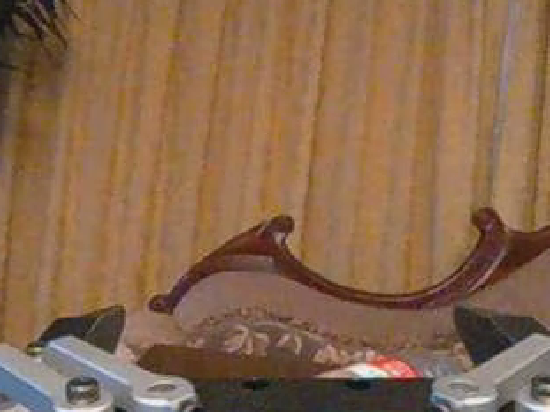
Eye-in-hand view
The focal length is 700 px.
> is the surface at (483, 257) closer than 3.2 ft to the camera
no
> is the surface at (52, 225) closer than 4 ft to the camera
no
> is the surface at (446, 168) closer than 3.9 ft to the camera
no
